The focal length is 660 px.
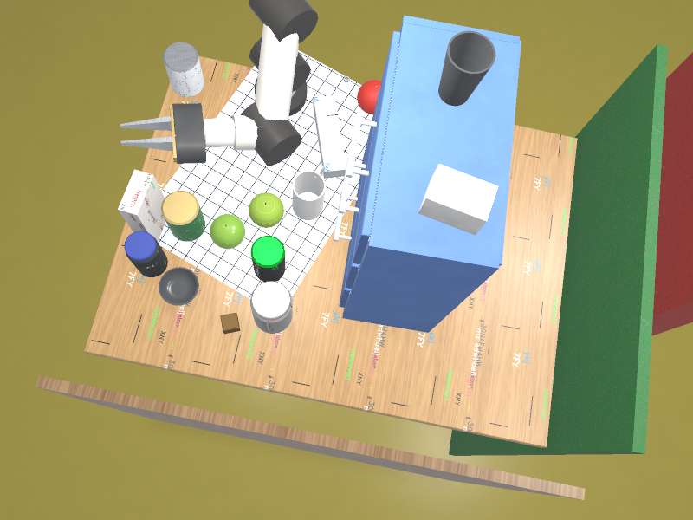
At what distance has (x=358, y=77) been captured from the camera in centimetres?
252.6

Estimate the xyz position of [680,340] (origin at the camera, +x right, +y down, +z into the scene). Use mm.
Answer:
(1184, 284, 2325)

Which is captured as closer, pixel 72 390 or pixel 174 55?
pixel 72 390

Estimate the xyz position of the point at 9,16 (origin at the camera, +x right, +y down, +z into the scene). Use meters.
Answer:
(-1.277, -0.923, 2.481)

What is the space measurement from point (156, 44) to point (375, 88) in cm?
138.0

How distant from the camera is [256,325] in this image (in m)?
1.346

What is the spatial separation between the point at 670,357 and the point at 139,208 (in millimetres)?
1923

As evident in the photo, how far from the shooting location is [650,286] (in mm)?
1069

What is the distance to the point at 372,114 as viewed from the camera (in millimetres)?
1514

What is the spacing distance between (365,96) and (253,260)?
0.465m

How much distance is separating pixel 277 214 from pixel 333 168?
166mm

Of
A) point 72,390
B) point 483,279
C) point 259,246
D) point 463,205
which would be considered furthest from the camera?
point 259,246

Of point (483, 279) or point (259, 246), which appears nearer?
point (483, 279)

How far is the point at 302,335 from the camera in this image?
53.32 inches

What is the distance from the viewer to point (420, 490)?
2109 mm

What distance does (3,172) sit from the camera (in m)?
2.302

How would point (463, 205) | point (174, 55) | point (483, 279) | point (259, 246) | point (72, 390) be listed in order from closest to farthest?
point (463, 205) → point (483, 279) → point (72, 390) → point (259, 246) → point (174, 55)

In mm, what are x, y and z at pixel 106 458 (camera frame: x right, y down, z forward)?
(-755, 624, 2060)

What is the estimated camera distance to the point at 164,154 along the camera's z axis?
1.445 meters

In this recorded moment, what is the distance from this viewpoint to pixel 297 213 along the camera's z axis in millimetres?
1412

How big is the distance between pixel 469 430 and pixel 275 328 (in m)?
0.443

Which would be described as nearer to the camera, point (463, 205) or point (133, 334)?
point (463, 205)

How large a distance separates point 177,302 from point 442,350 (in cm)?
55.6
